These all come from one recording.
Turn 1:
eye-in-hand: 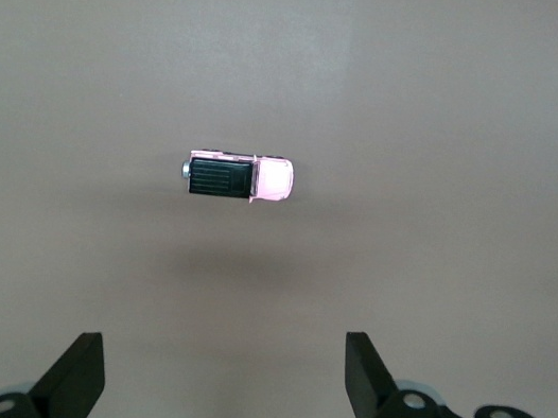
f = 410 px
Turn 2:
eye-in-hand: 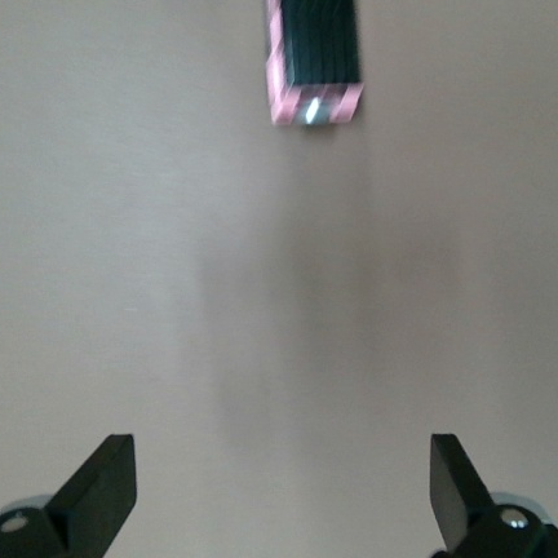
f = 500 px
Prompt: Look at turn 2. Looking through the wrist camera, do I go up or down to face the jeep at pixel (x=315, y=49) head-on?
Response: Up, toward the jeep at pixel (x=315, y=49).

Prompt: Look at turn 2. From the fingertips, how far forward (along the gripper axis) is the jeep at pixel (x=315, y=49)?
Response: Roughly 12.7 centimetres.

